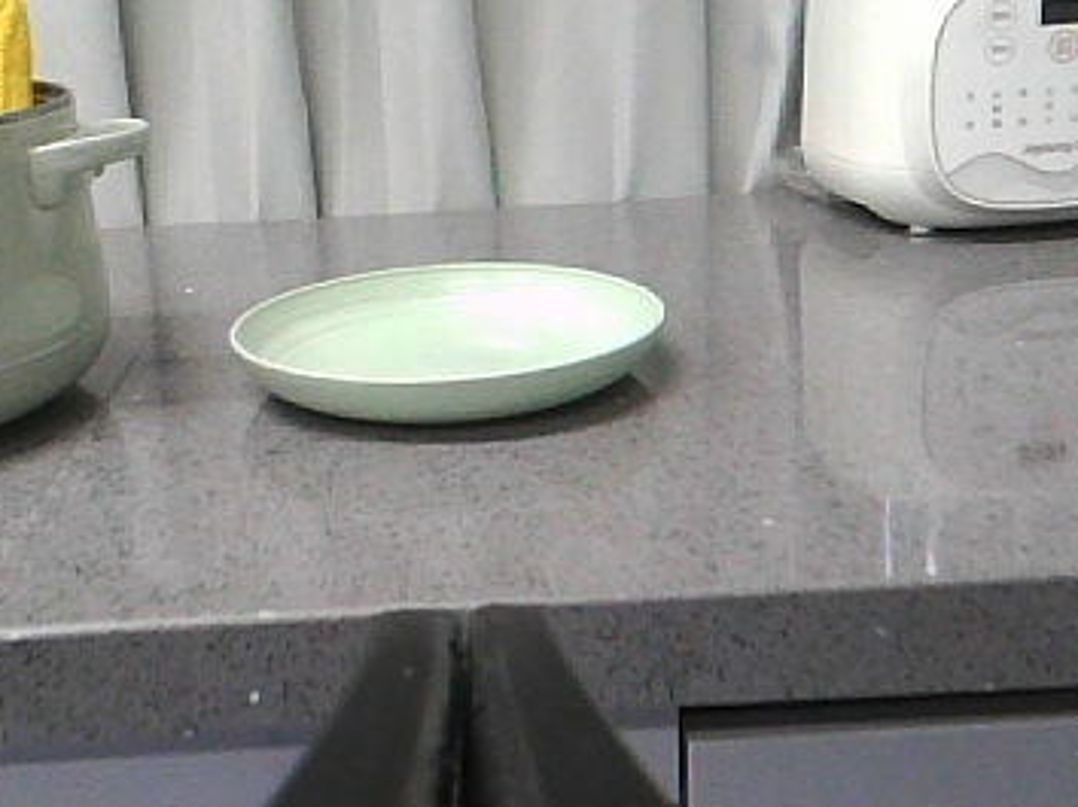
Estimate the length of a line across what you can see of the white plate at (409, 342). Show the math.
True size ≈ 18.8 cm
Edge pixels: (232, 342), (650, 342)
Size in the image = 650 − 232 = 418 px
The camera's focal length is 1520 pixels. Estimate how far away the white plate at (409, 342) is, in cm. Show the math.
Depth = focal length × true size / size in the image = 1520 × 18.8 / 418 = 68.4 cm
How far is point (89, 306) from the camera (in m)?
0.66
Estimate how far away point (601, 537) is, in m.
0.52
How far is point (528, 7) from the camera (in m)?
1.06
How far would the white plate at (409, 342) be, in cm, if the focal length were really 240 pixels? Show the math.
Depth = focal length × true size / size in the image = 240 × 18.8 / 418 = 10.8 cm
